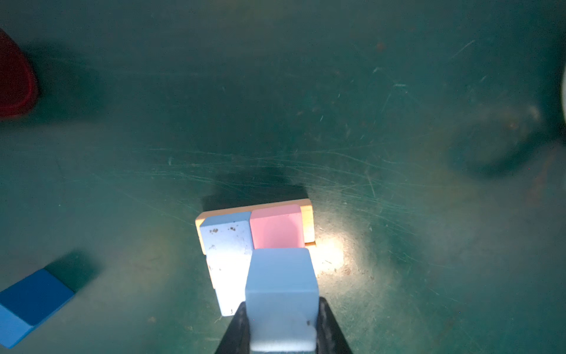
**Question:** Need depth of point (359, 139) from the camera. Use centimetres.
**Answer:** Point (359, 139) has a depth from the camera of 12.7 cm.

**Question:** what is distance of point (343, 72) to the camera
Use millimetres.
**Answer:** The distance from the camera to point (343, 72) is 116 mm.

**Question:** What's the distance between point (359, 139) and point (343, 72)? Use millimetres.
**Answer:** From point (359, 139) to point (343, 72) it is 39 mm.

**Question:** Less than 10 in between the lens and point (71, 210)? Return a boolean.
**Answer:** True

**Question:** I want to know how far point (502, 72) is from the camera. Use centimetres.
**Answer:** Point (502, 72) lies at roughly 11.6 cm from the camera.

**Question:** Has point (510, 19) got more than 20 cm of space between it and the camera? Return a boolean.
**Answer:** False

